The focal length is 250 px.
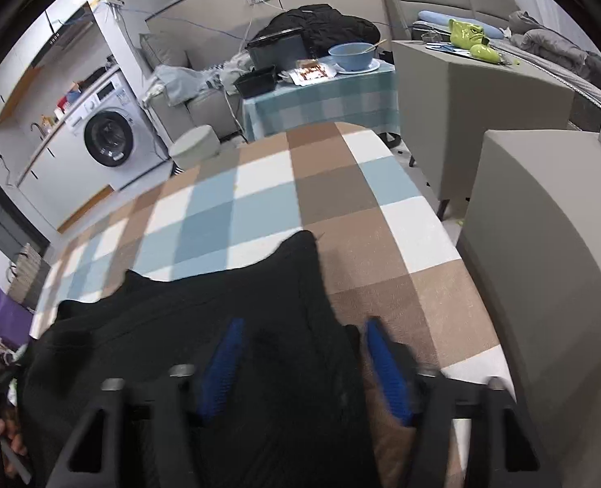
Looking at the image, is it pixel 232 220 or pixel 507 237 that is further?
pixel 232 220

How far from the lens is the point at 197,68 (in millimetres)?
1676

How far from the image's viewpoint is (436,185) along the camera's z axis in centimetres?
64.9

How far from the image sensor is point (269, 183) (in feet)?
0.93

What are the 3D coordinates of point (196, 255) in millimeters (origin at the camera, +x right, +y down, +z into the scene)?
(-108, 11, 244)

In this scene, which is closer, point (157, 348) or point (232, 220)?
point (157, 348)

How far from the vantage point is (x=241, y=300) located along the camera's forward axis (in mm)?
179

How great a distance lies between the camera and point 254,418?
0.12m

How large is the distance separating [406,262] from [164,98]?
1835 mm

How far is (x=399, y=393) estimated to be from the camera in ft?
0.22

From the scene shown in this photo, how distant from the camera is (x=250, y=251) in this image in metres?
0.23

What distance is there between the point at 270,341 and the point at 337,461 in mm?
87

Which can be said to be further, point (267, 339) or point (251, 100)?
point (251, 100)

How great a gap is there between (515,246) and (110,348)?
15.58 inches

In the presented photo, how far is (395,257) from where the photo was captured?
180 millimetres

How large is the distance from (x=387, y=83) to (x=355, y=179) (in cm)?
88.3

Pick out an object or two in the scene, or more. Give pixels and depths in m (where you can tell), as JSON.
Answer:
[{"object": "grey sofa", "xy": [544, 264]}, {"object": "garment", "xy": [219, 305], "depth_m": 0.181}, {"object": "cluttered side table", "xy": [320, 89], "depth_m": 0.839}, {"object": "cloth", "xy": [259, 199], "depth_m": 0.271}]

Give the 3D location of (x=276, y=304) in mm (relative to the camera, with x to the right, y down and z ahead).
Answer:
(-16, 42, 170)
